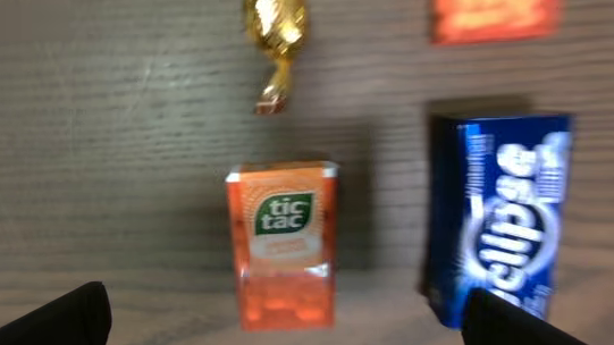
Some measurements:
Prompt: Check whether the camera can see a gold wrapped candy. Yes or no?
Response: Yes

Prompt: Distance between the blue gum pack near (502, 232) and point (425, 282) please
I need it in mm. A rough figure will do. Tell me briefly.
Response: Just about 40mm.

